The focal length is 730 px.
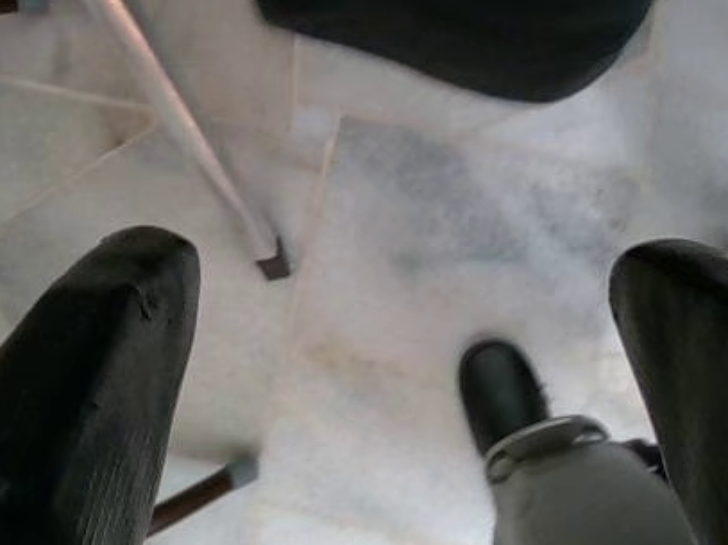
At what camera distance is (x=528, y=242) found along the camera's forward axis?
0.64 m

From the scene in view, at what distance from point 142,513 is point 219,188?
1.667ft

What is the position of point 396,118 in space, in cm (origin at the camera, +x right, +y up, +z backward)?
(2.8, 13.5, -63.3)

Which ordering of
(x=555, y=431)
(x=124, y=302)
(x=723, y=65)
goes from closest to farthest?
1. (x=124, y=302)
2. (x=555, y=431)
3. (x=723, y=65)

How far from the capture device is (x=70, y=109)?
0.65 metres

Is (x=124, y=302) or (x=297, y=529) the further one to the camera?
(x=297, y=529)

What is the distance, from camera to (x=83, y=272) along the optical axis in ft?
0.26

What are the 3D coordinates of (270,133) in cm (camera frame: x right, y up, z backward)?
(-8.3, 12.4, -64.1)

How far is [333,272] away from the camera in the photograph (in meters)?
0.65

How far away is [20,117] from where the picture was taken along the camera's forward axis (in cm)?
65.9

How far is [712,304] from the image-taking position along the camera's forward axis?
79mm

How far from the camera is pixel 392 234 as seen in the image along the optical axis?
0.64 meters

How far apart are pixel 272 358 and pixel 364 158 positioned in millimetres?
197

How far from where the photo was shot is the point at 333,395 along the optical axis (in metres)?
0.66

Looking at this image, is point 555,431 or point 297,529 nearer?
point 555,431

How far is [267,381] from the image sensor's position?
66.5cm

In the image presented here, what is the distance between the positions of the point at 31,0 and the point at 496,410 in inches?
21.55

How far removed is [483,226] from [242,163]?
0.725 ft

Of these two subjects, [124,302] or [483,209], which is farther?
[483,209]

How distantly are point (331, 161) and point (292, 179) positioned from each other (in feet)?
0.13

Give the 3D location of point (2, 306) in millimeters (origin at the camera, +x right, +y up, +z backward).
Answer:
(-338, -31, -682)

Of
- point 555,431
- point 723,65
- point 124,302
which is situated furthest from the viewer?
point 723,65

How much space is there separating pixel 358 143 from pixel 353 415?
0.24 metres
